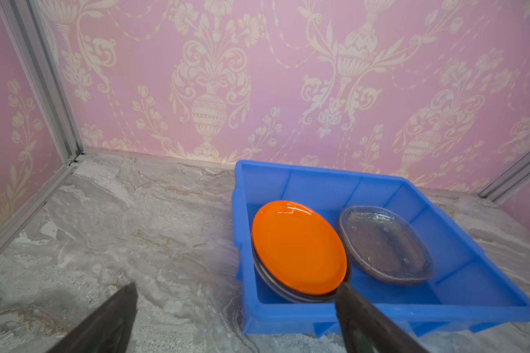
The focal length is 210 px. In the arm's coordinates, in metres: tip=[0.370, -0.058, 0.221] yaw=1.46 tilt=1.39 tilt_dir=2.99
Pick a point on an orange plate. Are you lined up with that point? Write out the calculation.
Orange plate: pixel (298, 242)
Where the gripper would land, going straight down: below the image
Offset right in the image ~ 0.134 m
Offset up in the image ~ 0.162 m
Image right, in the arm's axes = (cos(yaw), sin(yaw)) = (cos(1.46), sin(1.46)) = (0.111, 0.994)
Image up, in the arm's axes = (-sin(yaw), cos(yaw)) = (-0.994, 0.111)
Move = offset right * image right + offset up * image up = 0.134 * (0.111, 0.994) + 0.162 * (-0.994, 0.111) = (-0.146, 0.151) m
Target = tip + move = (0.370, -0.058) + (-0.146, 0.151) = (0.224, 0.093) m
Length of the move = sqrt((-0.146)**2 + 0.151**2) = 0.210 m
Lined up (within 0.02 m)? 0.210 >= 0.02, so no
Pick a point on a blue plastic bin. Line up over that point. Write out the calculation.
Blue plastic bin: pixel (470, 298)
Where the gripper would land, going straight down: below the image
Offset right in the image ~ 0.383 m
Offset up in the image ~ 0.093 m
Image right, in the arm's axes = (cos(yaw), sin(yaw)) = (cos(1.46), sin(1.46)) = (0.111, 0.994)
Image up, in the arm's axes = (-sin(yaw), cos(yaw)) = (-0.994, 0.111)
Move = offset right * image right + offset up * image up = 0.383 * (0.111, 0.994) + 0.093 * (-0.994, 0.111) = (-0.050, 0.391) m
Target = tip + move = (0.370, -0.058) + (-0.050, 0.391) = (0.320, 0.333) m
Length of the move = sqrt((-0.050)**2 + 0.391**2) = 0.394 m
Lined up already (within 0.02 m)? 0.394 >= 0.02, so no
